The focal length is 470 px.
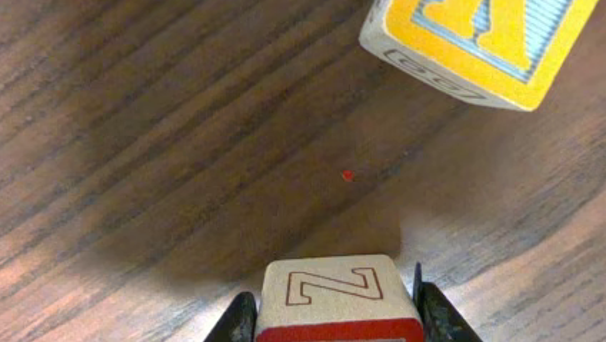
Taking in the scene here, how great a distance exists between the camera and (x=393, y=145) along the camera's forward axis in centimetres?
10.7

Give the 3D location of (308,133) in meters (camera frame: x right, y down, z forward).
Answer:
(0.001, -0.009, 0.106)

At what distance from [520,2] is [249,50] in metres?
0.056

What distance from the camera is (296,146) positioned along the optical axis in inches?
4.20

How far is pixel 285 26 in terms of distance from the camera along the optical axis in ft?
0.335

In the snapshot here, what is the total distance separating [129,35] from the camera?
10.2 centimetres

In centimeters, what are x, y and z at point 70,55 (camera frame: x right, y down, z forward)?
(-5.0, -2.5, 10.3)

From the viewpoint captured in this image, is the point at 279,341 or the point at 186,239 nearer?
the point at 279,341

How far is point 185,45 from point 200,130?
19 mm

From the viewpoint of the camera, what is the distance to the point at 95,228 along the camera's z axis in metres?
0.110

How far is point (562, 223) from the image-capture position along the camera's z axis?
0.111 m

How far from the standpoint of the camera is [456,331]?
7.3 centimetres

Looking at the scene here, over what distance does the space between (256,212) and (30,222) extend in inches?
2.03

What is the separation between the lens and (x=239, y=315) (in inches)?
3.29

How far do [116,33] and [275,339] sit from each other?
0.072 m

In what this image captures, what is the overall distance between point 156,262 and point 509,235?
0.085 metres

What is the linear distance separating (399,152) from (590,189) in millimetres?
49

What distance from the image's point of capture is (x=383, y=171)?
0.108 metres

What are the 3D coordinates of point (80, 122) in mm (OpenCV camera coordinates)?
(-49, -11, 105)

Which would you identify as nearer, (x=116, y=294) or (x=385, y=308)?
(x=385, y=308)
